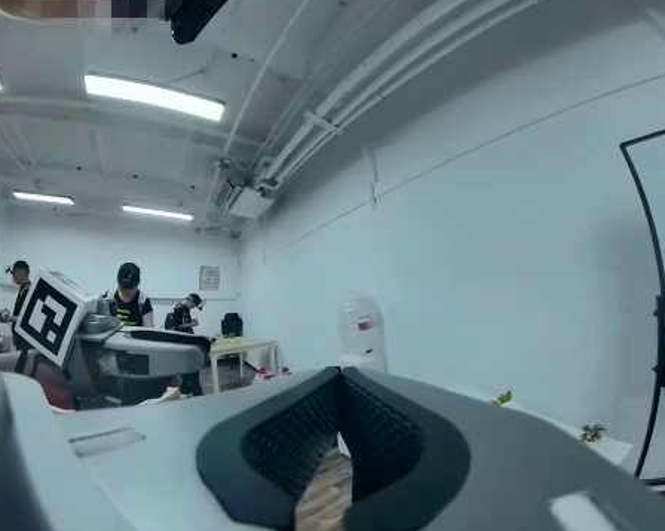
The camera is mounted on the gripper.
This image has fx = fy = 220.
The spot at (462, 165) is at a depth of 123.9 centimetres.
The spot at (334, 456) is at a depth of 148.9 centimetres.
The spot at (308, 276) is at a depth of 263.3 centimetres.
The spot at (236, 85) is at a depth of 198.8 centimetres.
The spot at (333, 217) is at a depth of 232.9 centimetres.
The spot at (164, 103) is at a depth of 129.5 centimetres.
